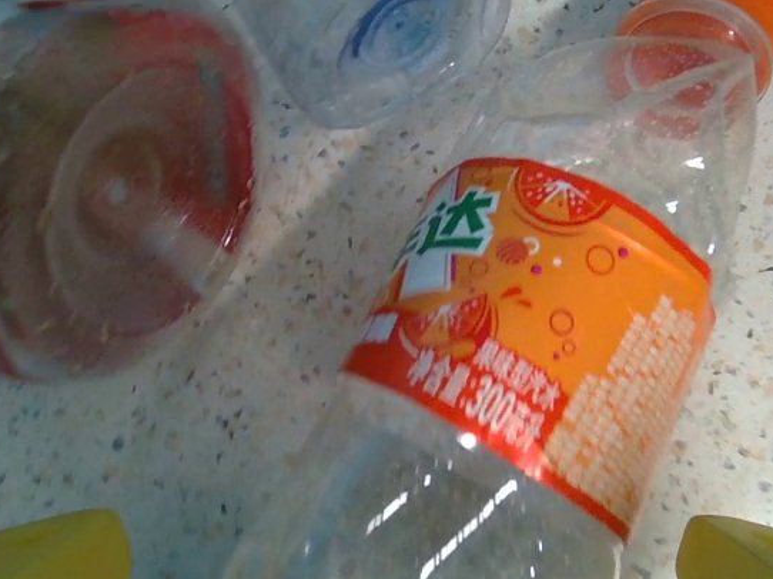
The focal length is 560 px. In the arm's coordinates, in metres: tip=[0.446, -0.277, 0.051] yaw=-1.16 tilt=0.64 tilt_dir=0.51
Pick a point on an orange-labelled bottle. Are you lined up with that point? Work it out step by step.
Orange-labelled bottle: at (536, 368)
Spot straight below the gripper: (401, 542)
Gap right in the image: about 0.019 m
Gap up in the image: about 0.027 m
Image right, in the arm's axes = (cos(yaw), sin(yaw)) = (cos(-1.16), sin(-1.16)) = (0.399, -0.917)
Image up, in the arm's axes = (-sin(yaw), cos(yaw)) = (0.917, 0.399)
Move = gap right * image right + gap up * image up = 0.019 * (0.399, -0.917) + 0.027 * (0.917, 0.399) = (0.032, -0.007) m
Target = tip + move = (0.446, -0.277) + (0.032, -0.007) = (0.478, -0.284) m
Length of the move = sqrt(0.032^2 + (-0.007)^2) = 0.033 m
Lined up (within 0.02 m)? 0.033 >= 0.02, so no
